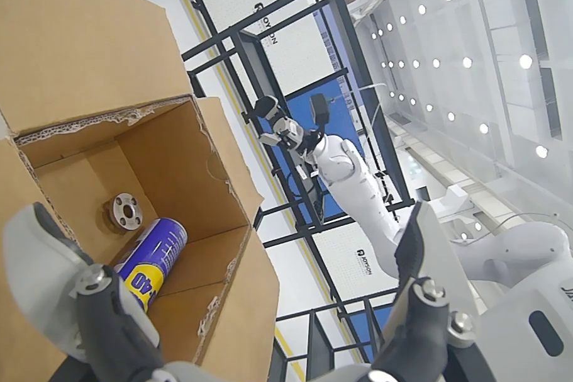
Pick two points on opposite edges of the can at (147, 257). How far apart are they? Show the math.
Actual size ≈ 5.8 cm
Endpoints: (132, 248), (170, 271)
Size in the image = √((170 - 132)² + (271 - 248)²) = 44 px
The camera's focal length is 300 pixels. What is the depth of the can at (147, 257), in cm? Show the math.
Distance from the camera = focal length × actual size / size in the image = 300 × 5.8 / 44 = 39.5 cm
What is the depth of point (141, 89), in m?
0.31
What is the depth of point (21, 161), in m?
0.17
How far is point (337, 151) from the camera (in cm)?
70.5
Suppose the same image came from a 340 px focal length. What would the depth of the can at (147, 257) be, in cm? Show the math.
Distance from the camera = focal length × actual size / size in the image = 340 × 5.8 / 44 = 44.8 cm
